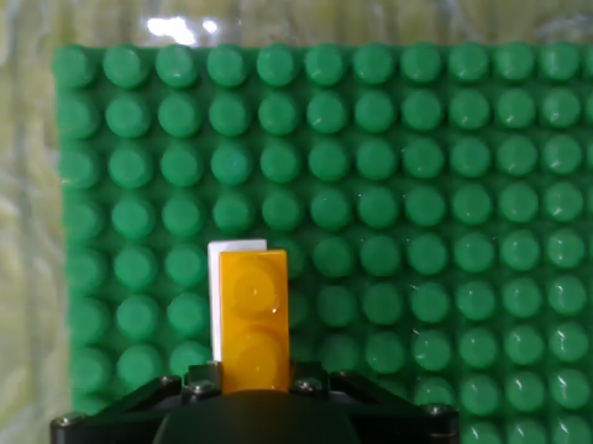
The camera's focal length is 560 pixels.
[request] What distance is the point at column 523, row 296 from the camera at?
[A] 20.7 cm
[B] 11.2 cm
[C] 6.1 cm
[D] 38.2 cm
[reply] [D] 38.2 cm
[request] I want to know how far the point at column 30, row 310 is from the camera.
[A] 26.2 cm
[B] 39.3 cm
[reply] [B] 39.3 cm
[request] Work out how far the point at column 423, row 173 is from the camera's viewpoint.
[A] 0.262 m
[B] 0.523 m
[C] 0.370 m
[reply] [C] 0.370 m
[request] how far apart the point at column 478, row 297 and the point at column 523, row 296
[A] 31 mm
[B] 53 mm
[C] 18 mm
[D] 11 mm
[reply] [A] 31 mm
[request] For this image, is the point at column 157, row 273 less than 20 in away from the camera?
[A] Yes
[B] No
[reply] [A] Yes
